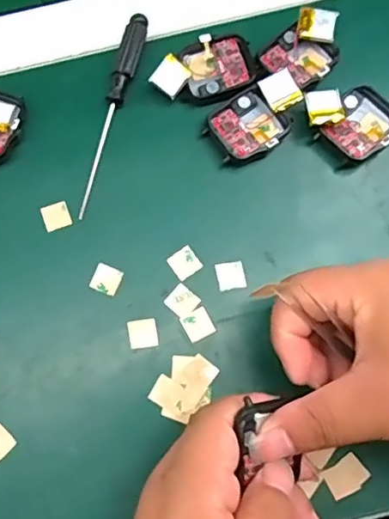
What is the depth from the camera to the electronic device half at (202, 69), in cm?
34.0
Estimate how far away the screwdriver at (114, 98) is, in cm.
33.9
